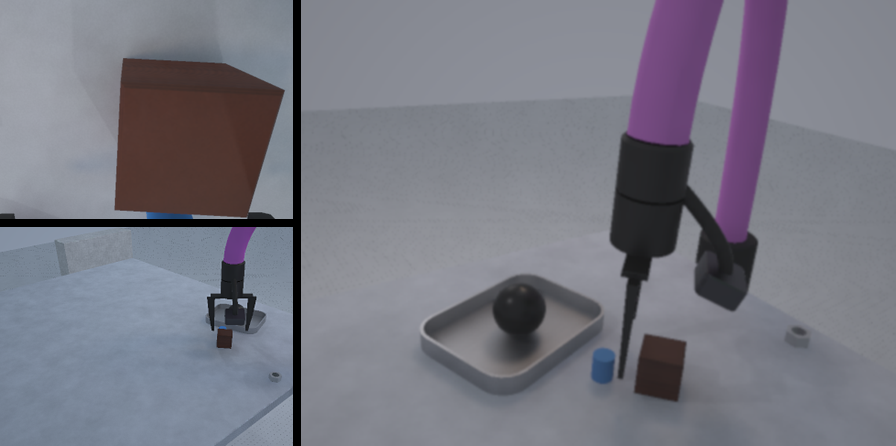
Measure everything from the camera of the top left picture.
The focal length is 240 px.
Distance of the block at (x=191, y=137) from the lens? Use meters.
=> 0.066m
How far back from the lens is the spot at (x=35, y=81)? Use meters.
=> 0.099m
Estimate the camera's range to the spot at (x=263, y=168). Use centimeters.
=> 12.3cm
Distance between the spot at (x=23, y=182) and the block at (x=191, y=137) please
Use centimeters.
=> 9.5cm
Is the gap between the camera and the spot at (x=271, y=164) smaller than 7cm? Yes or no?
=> no
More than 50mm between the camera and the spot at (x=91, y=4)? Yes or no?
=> yes
